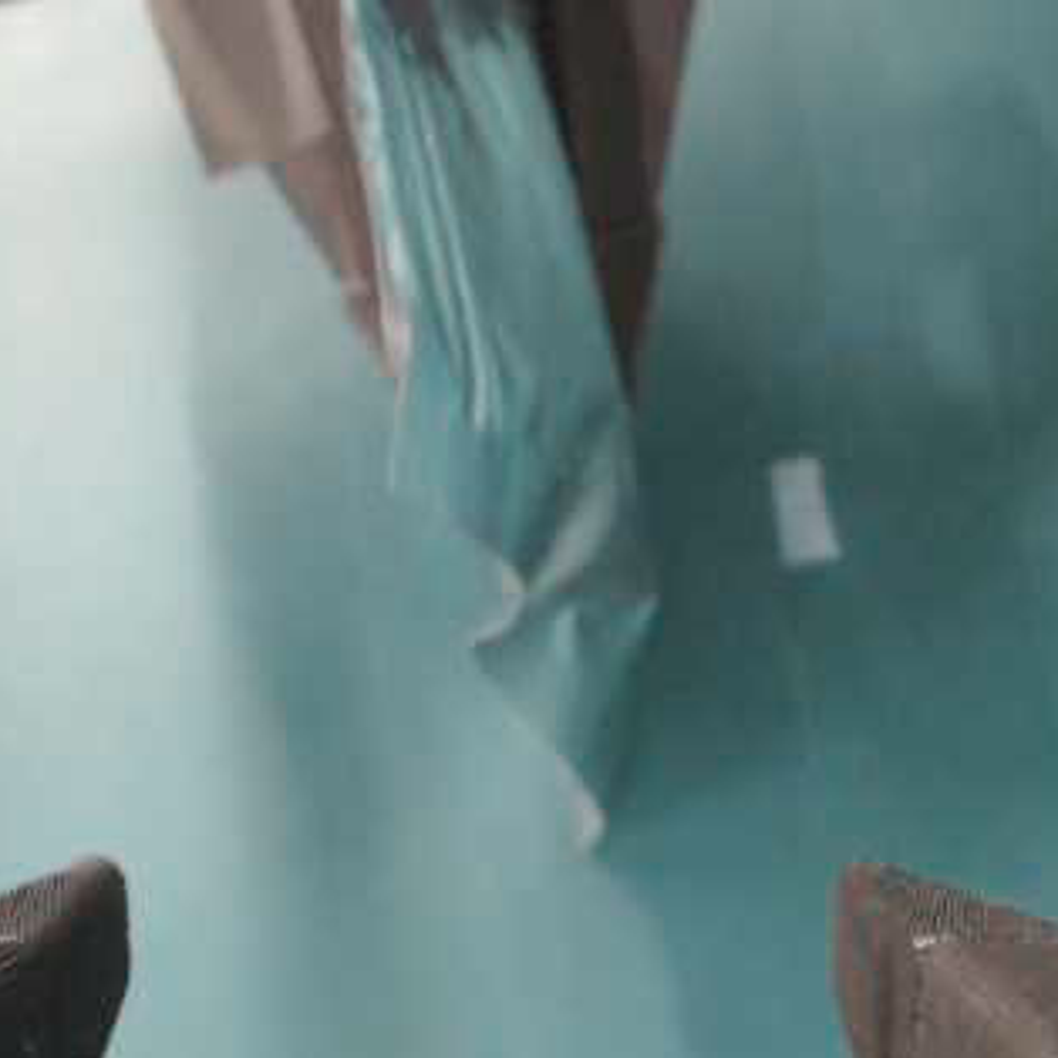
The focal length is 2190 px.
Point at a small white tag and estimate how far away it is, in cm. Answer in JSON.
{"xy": [796, 480], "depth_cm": 37.3}
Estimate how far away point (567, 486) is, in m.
0.25
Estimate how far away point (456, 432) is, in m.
0.21
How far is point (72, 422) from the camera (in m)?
0.38
